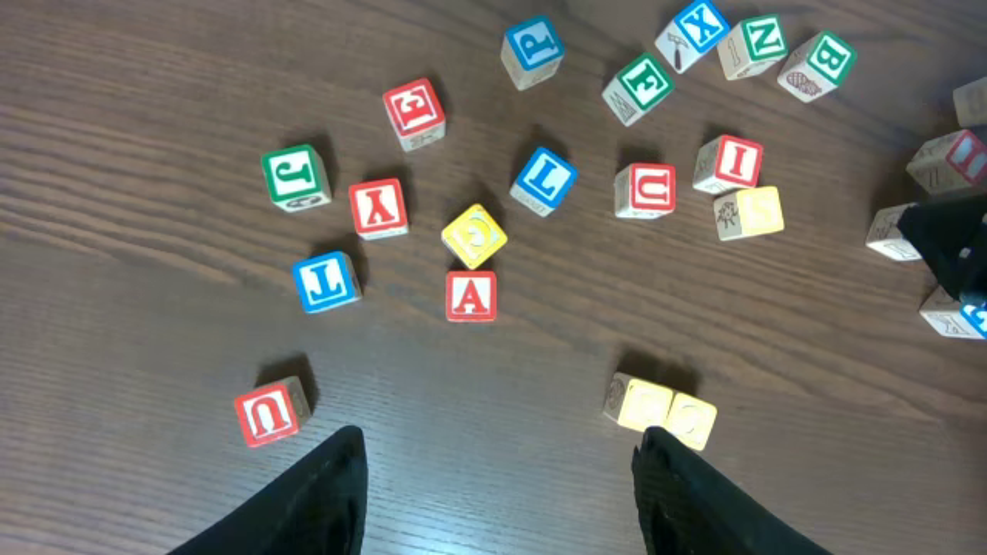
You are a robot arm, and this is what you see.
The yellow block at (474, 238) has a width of 3.0 centimeters.
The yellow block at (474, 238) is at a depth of 30.6 centimeters.
